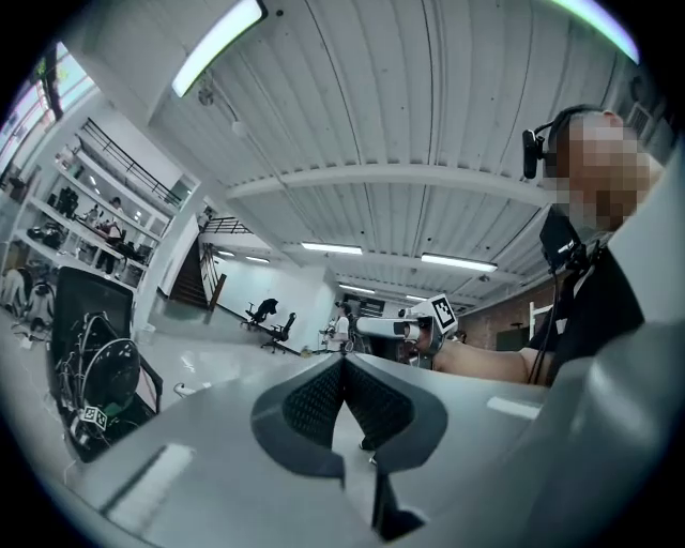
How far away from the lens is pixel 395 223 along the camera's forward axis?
2409 mm

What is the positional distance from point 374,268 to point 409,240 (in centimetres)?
169.9

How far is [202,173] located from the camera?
2.048 metres

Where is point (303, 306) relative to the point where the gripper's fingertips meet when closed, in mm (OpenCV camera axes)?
(-1176, 995, 4732)

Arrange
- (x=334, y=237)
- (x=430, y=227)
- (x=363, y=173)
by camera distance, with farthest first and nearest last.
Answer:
1. (x=334, y=237)
2. (x=430, y=227)
3. (x=363, y=173)

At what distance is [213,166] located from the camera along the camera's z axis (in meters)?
2.020

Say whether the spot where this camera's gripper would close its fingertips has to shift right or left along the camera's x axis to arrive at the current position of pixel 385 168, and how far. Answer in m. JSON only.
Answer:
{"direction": "right", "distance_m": 0.454}

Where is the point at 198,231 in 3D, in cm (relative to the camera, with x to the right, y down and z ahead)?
(-409.0, -117.0, 368.6)

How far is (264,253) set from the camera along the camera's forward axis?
219.25 inches

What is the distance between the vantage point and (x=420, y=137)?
3.740ft

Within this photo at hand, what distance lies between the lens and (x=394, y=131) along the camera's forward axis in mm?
1163

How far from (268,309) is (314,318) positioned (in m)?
1.411

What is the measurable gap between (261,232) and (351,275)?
10.168ft

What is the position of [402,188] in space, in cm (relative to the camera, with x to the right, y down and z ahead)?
(74.6, -101.9, 177.7)

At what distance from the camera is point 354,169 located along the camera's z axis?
1.616 meters

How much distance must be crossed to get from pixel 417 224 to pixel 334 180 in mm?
1391

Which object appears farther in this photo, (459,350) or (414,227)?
(414,227)

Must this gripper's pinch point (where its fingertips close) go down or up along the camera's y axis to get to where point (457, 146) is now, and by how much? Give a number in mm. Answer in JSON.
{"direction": "up", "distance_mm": 1214}

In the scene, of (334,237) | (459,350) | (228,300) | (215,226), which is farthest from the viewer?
(215,226)

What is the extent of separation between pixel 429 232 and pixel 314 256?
3211 millimetres

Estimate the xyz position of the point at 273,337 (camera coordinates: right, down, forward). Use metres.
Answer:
(-1.897, 1.822, 4.156)

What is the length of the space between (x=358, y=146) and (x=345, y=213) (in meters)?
1.191

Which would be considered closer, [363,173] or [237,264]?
[363,173]

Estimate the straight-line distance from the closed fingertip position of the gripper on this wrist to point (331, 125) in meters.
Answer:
1.882

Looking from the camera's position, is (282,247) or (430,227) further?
(282,247)

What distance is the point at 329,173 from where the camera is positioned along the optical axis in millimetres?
1719

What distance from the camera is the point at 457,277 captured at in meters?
3.388
